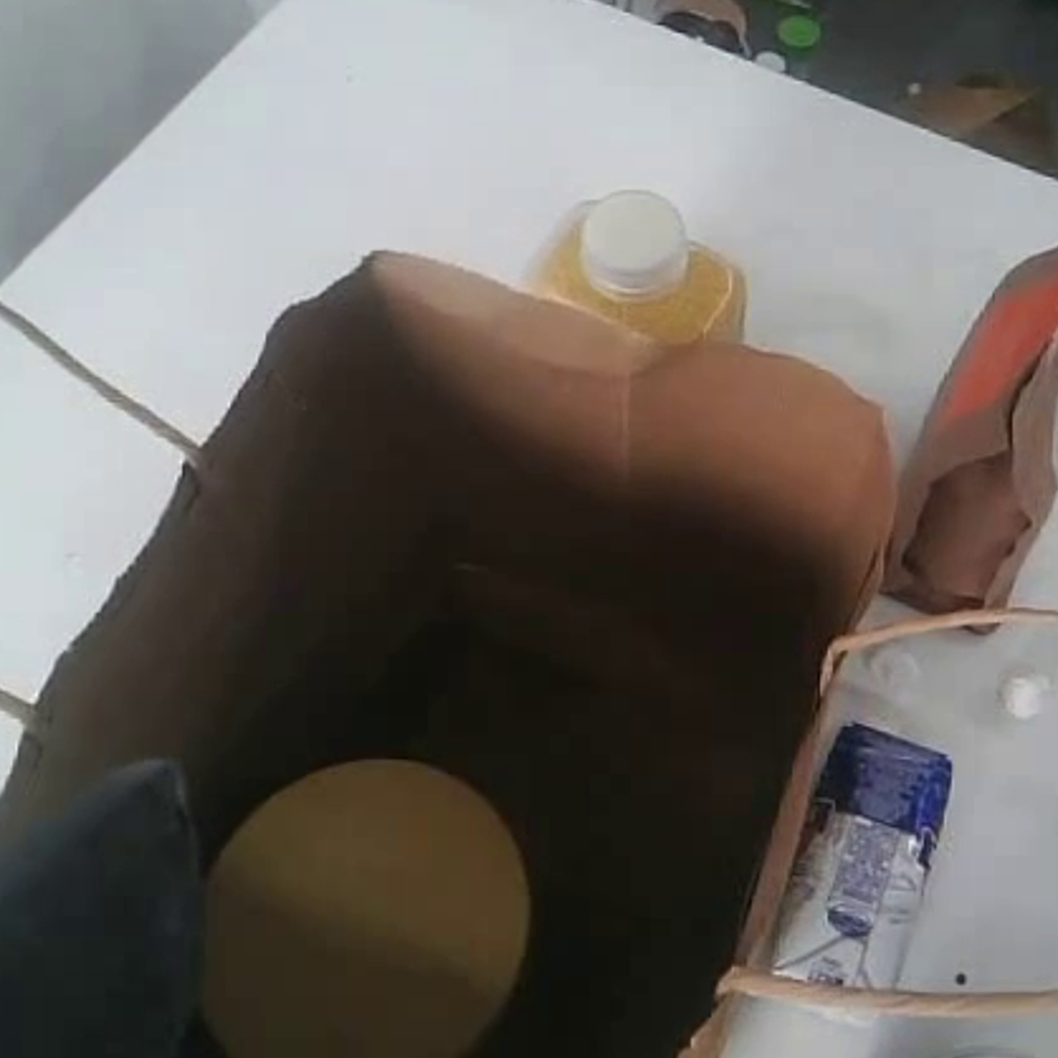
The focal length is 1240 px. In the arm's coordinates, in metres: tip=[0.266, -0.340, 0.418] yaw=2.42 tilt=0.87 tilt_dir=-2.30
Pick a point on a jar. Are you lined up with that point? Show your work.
Jar: at (363, 927)
Going straight down, the gripper lands at: (666, 1039)
Error right in the picture ~ -0.083 m
Error up in the picture ~ 0.039 m
Picture right, in the arm's axes = (cos(yaw), sin(yaw)) = (cos(2.42), sin(2.42)) = (-0.751, 0.661)
Picture up, in the arm's axes = (-sin(yaw), cos(yaw)) = (-0.661, -0.751)
Move = error right * picture right + error up * picture up = -0.083 * (-0.751, 0.661) + 0.039 * (-0.661, -0.751) = (0.037, -0.084) m
New position = tip + move = (0.266, -0.340) + (0.037, -0.084) = (0.303, -0.424) m
Length of the move = sqrt(0.037**2 + (-0.084)**2) = 0.092 m
Lined up (within 0.02 m)? 0.092 >= 0.02, so no
